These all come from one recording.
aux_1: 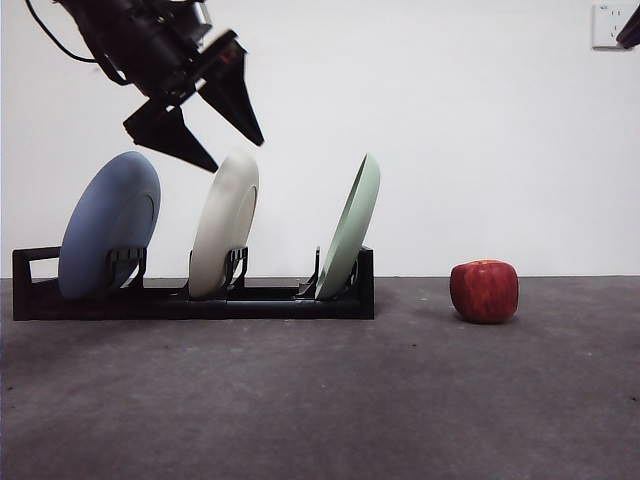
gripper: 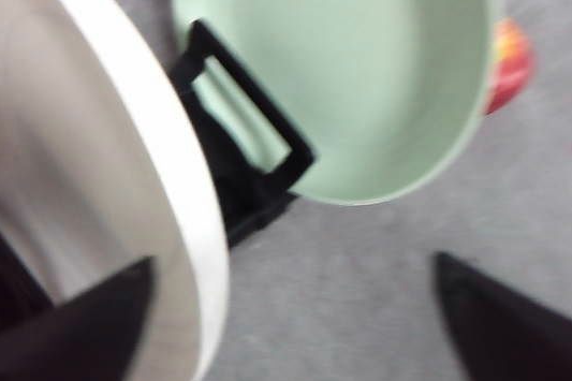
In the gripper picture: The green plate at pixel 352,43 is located 17.8cm from the end effector's fingertips.
